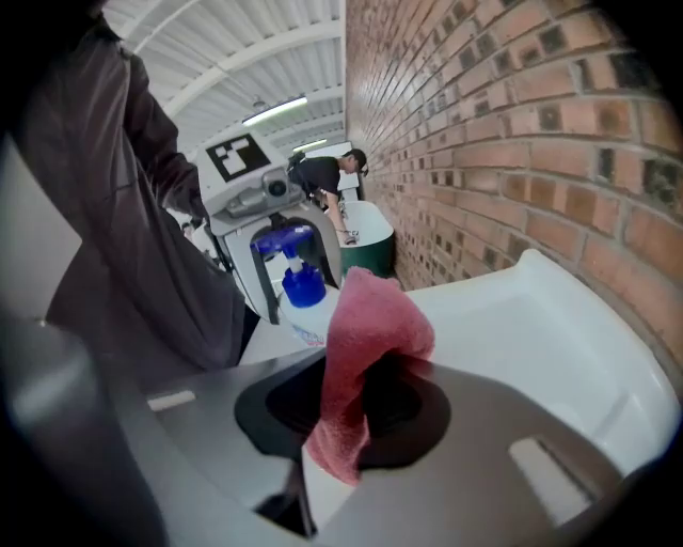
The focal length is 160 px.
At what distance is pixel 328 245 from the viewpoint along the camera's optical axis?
0.511 feet

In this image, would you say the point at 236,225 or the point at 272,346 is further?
the point at 272,346

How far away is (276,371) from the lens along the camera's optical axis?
0.219ft

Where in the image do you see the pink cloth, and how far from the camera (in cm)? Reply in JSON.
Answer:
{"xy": [367, 342], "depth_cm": 7.2}

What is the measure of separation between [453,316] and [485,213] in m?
0.31

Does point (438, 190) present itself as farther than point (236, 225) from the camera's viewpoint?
Yes

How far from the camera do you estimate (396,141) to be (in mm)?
752

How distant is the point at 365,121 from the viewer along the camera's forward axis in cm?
128.2

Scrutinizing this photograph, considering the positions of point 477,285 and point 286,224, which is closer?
point 286,224

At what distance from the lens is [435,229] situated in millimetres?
609

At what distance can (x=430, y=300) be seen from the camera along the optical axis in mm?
222

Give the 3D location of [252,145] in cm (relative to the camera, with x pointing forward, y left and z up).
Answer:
(12.4, 9.1, 12.4)

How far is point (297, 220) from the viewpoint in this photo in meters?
0.16

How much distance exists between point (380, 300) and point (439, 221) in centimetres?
63.9

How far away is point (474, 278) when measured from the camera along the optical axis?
0.738 ft

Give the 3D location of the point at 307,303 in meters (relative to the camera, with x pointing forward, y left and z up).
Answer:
(0.116, 0.027, -0.025)

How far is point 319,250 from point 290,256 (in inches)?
2.09

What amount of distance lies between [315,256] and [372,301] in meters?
0.10
